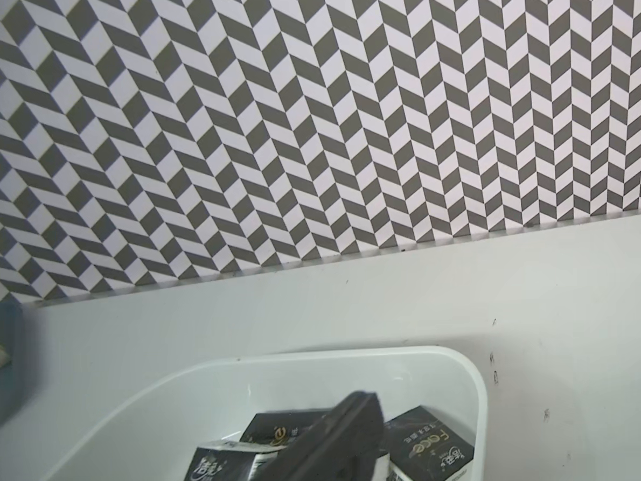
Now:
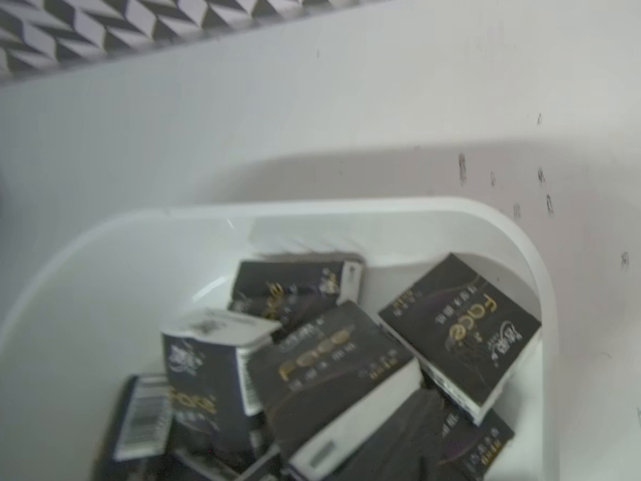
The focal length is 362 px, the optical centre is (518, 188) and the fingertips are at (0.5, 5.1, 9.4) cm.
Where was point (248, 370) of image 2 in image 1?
[255, 474]
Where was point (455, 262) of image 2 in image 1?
[422, 410]
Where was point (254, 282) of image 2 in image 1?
[263, 429]
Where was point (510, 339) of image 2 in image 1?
[455, 456]
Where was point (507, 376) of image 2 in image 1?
out of view
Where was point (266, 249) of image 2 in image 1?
[276, 407]
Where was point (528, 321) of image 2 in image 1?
[469, 448]
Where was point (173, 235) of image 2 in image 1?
[220, 387]
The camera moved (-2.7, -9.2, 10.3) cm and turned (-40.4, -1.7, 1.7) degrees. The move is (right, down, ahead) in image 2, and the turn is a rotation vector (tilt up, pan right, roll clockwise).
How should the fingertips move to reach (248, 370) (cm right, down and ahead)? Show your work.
In image 1: (255, 474)
Lens distortion: small
Corrected for the turn = (255, 474) rotated by (40.4, 1.7, -1.7) degrees = (329, 178)
Parallax in y = 178 − 370 = -192 px
Pixels from centre = 178 − 188 = -10 px
Depth = (focal length × move down − pixels from centre × move ahead) ÷ parallax = (362 × (-9.2) − (-10) × 10.3) ÷ (-192) = (-3330.4 − (-103)) ÷ (-192) = -3227.4 ÷ (-192) = 16.8 cm
Right of the camera ≈ -12.6 cm
Down from the camera ≈ 7.9 cm
Offset = (right, down, depth) − fingertips = (-12.6, 7.9, 16.8) − (0.5, 5.1, 9.4) = (-13.1, 2.8, 7.4) cm
Between the fingers? no
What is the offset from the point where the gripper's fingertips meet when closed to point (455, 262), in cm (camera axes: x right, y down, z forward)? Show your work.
In image 1: (422, 410)
Lens distortion: small, but non-square pixels can throw off triangulation
Depth by eye ≈ 20.6 cm
Right of the camera ≈ -3.6 cm
Down from the camera ≈ 3.9 cm
Offset = (right, down, depth) − fingertips = (-3.6, 3.9, 20.6) − (0.5, 5.1, 9.4) = (-4.1, -1.2, 11.2) cm
Between the fingers? no
